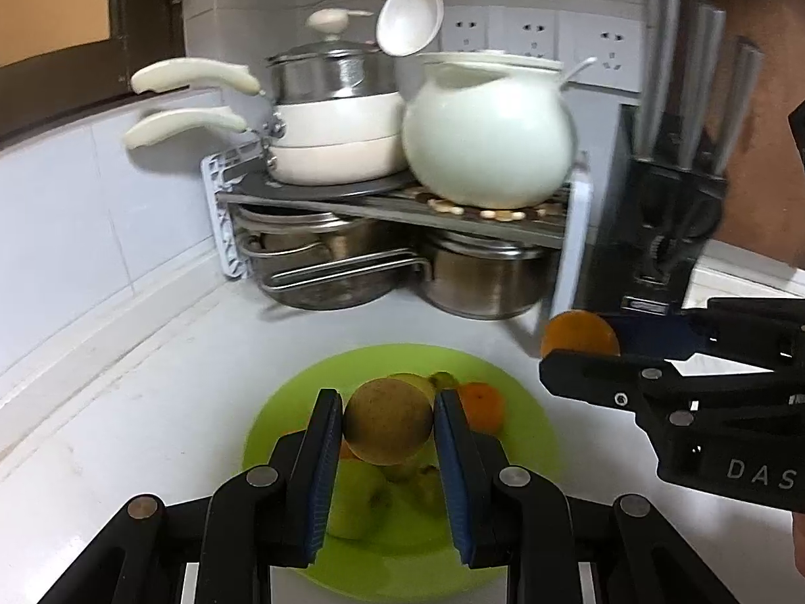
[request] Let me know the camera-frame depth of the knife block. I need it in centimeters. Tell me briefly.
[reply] Around 24.9 cm.
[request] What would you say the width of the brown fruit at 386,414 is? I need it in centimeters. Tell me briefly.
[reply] Maybe 2.7 cm.
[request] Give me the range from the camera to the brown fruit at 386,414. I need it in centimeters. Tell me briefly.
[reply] It's roughly 11.6 cm from the lens.
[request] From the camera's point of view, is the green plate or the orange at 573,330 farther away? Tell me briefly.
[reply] It's the green plate.
